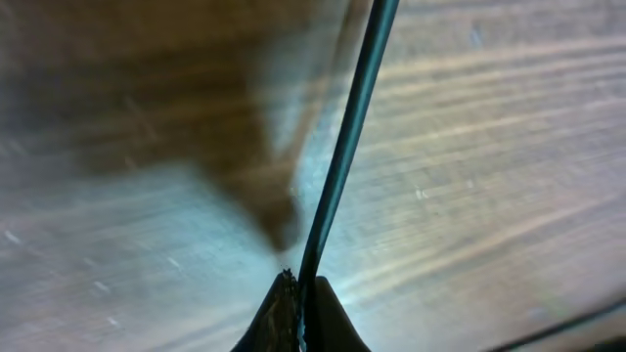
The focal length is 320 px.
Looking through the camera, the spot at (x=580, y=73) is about 9.6 centimeters away.
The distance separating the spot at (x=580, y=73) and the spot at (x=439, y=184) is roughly 5.3 centimeters.
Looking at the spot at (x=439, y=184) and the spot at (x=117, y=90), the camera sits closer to the spot at (x=117, y=90).
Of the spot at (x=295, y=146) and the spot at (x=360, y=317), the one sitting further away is the spot at (x=360, y=317).
